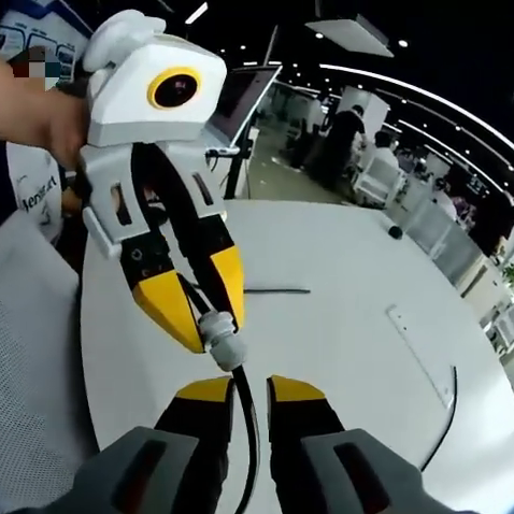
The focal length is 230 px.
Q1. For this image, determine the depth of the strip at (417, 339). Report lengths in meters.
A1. Estimated at 0.392 m.

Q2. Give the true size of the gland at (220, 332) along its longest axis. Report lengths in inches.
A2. around 1.2 in

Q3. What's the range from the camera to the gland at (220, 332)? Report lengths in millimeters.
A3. 111 mm from the camera.

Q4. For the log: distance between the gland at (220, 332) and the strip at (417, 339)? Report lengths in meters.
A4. Roughly 0.516 m.

